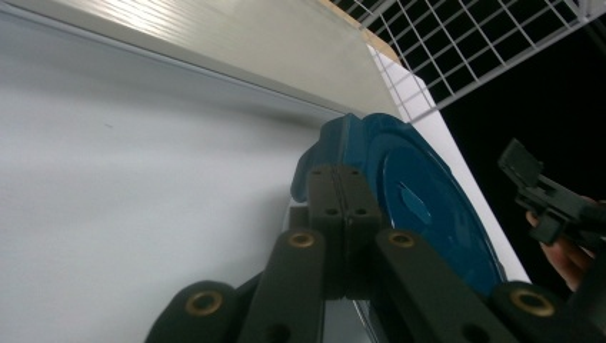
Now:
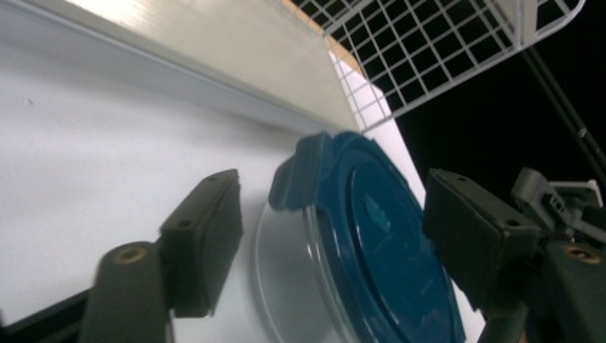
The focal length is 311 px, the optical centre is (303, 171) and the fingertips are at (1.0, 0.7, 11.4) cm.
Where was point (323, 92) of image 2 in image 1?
[364, 86]
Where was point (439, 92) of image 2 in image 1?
[490, 77]
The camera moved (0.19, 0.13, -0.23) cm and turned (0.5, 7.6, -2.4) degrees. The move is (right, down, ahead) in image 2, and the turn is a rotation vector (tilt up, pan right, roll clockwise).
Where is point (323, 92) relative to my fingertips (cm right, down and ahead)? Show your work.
In image 1: (364, 86)
Lens distortion: small
Without the rotation = (364, 86) rotated by (-0.5, -7.6, 2.4) degrees = (325, 92)
Disparity in x = 325 − 323 = 2 px, too small to triangulate
Depth by eye ≈ 33.3 cm
Right of the camera = (x − centre x) × depth ÷ focal length = (323 − 303) × 33.3 ÷ 311 = 2.1 cm
Down from the camera = (y − centre y) × depth ÷ focal length = (92 − 171) × 33.3 ÷ 311 = -8.5 cm
Offset = (right, down, depth) − fingertips = (2.1, -8.5, 33.3) − (1.0, 0.7, 11.4) = (1.1, -9.2, 21.9) cm
Is that point where the fingertips would close? no
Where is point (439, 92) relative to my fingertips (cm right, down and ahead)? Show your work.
In image 1: (490, 77)
Lens distortion: small
Without the rotation = (490, 77) rotated by (-0.5, -7.6, 2.4) degrees = (441, 93)
Disparity in x = 441 − 439 = 2 px, too small to triangulate
Depth by eye ≈ 32.7 cm
Right of the camera = (x − centre x) × depth ÷ focal length = (439 − 303) × 32.7 ÷ 311 = 14.3 cm
Down from the camera = (y − centre y) × depth ÷ focal length = (92 − 171) × 32.7 ÷ 311 = -8.3 cm
Offset = (right, down, depth) − fingertips = (14.3, -8.3, 32.7) − (1.0, 0.7, 11.4) = (13.3, -9.0, 21.3) cm
Is that point where the fingertips would close? no
